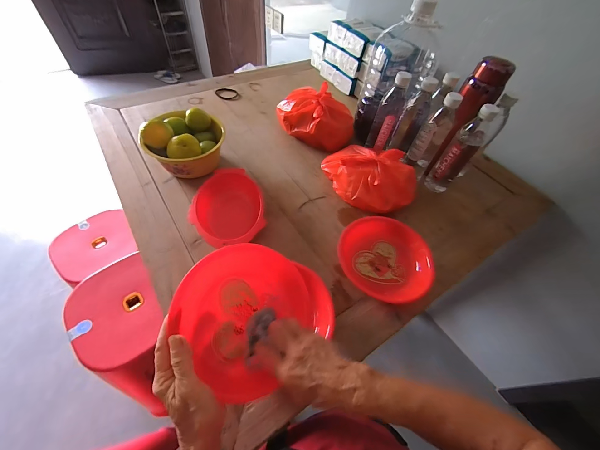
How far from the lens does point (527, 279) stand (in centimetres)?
87.9

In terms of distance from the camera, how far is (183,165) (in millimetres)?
579

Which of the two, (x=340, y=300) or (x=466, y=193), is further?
(x=466, y=193)

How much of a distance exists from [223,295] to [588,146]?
87.8cm

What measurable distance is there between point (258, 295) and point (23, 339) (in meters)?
1.352

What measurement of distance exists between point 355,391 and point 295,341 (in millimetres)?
85

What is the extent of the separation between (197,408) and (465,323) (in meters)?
1.312

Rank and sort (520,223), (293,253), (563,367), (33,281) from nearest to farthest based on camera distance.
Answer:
(293,253) → (520,223) → (563,367) → (33,281)

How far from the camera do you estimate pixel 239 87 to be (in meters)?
0.884

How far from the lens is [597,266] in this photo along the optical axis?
66.2 cm

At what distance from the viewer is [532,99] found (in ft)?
2.695

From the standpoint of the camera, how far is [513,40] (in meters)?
0.989

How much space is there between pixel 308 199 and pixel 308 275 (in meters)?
0.221

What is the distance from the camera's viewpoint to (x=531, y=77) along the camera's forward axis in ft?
2.785

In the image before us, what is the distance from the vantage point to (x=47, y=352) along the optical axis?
1055 mm

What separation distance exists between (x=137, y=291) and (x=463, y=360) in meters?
1.431

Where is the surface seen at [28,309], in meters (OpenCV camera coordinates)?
(-1.241, 0.386, 1.170)

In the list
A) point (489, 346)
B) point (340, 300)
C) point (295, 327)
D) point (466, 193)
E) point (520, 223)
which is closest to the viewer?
point (295, 327)

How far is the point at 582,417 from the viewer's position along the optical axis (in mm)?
944

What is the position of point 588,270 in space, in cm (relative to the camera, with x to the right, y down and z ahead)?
(77.6, 12.1, 68.9)

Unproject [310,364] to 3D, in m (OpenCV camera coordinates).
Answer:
(0.012, 0.161, 0.297)

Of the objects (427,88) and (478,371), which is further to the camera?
(478,371)

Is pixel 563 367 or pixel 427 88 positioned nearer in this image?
pixel 427 88
